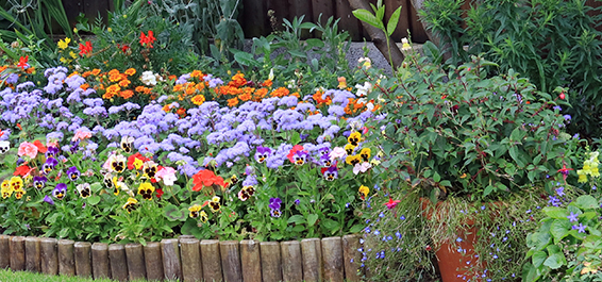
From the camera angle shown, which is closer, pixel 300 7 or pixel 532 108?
pixel 532 108

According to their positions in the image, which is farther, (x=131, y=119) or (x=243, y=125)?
(x=131, y=119)

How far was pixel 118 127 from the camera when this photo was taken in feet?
17.7

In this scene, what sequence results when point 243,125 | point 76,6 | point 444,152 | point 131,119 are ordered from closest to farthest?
point 444,152 < point 243,125 < point 131,119 < point 76,6

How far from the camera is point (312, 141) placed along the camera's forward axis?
5267 mm

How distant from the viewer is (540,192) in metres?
4.43

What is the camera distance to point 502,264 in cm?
435

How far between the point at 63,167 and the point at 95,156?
22 cm

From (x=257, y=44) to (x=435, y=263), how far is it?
257 centimetres

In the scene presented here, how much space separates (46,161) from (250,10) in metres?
2.47

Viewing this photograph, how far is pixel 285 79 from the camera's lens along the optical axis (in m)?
6.35

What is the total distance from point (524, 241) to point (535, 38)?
1.45m

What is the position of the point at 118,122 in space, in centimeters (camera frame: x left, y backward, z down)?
(90, -594, -9)

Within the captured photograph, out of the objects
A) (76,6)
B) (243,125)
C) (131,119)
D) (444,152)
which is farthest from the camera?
(76,6)

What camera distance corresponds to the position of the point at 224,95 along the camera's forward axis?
6220 mm

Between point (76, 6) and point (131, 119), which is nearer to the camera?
point (131, 119)

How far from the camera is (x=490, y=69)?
5.70 m

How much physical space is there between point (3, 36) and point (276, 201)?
11.1 feet

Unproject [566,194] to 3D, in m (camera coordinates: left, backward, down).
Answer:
(-0.98, -4.37, 0.20)

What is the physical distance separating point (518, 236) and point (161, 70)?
2.95m

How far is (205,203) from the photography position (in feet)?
16.1

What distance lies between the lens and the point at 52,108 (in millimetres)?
5952

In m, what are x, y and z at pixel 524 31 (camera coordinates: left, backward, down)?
(-1.03, -5.46, -0.50)
